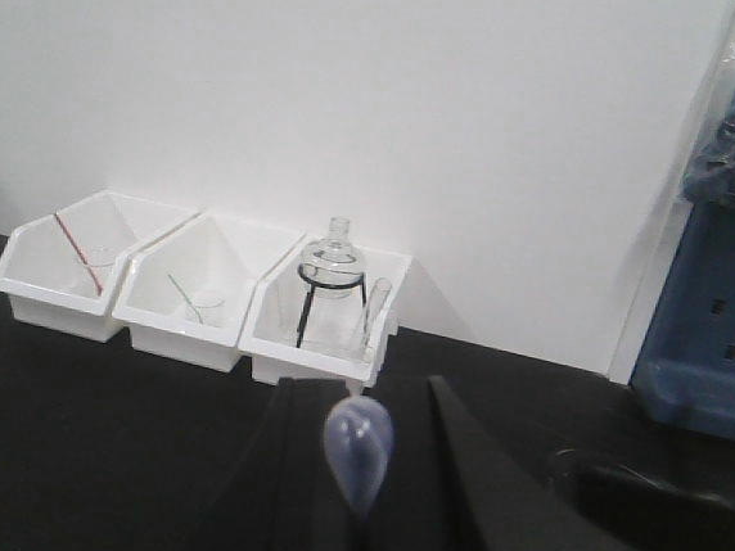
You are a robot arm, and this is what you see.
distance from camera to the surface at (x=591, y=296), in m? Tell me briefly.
The distance between the lens and the surface at (x=591, y=296) is 0.821 meters.
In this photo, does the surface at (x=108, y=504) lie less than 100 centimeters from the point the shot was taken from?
yes
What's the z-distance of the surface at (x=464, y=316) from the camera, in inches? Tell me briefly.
The surface at (x=464, y=316) is at a depth of 34.5 inches.
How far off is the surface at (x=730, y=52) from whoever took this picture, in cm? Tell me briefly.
Measured from the camera, the surface at (x=730, y=52) is 66.8 centimeters away.
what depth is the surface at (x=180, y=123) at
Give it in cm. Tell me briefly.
From where the picture was taken, the surface at (x=180, y=123) is about 86.1 centimeters away.
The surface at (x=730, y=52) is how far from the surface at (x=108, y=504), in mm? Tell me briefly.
The distance of the surface at (x=108, y=504) from the surface at (x=730, y=52) is about 750 millimeters.
